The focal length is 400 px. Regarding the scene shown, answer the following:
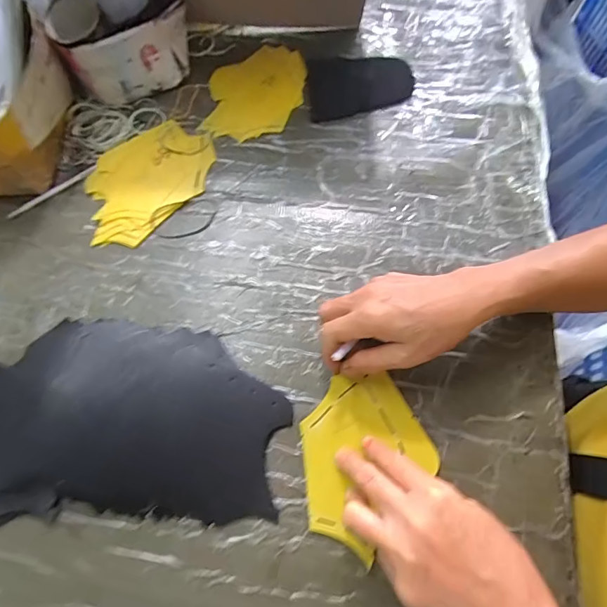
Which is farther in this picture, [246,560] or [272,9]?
[272,9]

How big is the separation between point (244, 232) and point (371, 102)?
0.22 meters

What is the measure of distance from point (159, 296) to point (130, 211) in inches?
4.05

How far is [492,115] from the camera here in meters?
0.45

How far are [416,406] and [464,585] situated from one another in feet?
0.44

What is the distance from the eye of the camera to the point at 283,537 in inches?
12.10

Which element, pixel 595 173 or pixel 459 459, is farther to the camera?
pixel 595 173

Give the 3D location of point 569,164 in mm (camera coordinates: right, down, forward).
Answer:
(545, -284, 822)

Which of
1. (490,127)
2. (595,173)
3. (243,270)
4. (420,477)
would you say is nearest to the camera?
(420,477)

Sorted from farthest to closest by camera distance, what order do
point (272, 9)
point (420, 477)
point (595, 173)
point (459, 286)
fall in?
point (595, 173), point (272, 9), point (459, 286), point (420, 477)

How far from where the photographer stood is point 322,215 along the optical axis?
41.6 cm

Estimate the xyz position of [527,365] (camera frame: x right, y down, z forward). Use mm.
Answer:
(191, 53, 341)

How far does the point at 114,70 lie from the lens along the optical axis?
459mm

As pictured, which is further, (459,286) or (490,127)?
(490,127)

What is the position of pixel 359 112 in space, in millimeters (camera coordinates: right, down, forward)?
(65, -222, 465)

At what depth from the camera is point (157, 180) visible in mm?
434

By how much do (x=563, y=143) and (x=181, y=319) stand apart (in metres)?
0.87

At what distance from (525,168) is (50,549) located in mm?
555

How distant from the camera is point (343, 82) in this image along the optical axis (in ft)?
1.59

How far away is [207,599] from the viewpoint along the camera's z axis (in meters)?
0.30

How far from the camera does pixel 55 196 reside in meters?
0.45

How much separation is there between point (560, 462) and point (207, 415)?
28.2 cm

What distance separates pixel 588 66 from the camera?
908 mm
